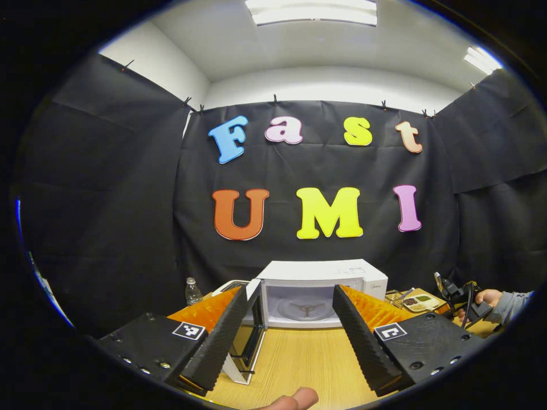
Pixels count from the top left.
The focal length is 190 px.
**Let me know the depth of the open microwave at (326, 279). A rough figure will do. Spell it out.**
Forty-five centimetres

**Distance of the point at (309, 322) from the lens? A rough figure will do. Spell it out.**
Forty-five centimetres

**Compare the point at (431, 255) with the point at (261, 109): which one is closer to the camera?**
The point at (431, 255)

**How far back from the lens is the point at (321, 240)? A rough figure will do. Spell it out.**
Eighty-four centimetres

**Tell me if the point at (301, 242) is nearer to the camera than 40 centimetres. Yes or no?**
No

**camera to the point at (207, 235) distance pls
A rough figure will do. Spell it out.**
Ninety centimetres

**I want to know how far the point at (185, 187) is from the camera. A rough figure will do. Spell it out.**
Ninety-four centimetres

